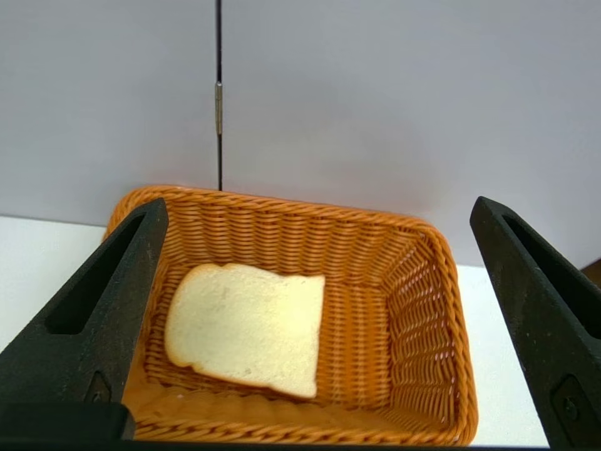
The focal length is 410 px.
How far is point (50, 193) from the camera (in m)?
0.389
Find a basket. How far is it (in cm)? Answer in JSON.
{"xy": [395, 384], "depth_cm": 36.4}
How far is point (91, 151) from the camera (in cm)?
33.8
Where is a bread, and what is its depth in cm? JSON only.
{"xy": [245, 311], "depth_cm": 36.4}
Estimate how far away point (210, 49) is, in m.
0.253
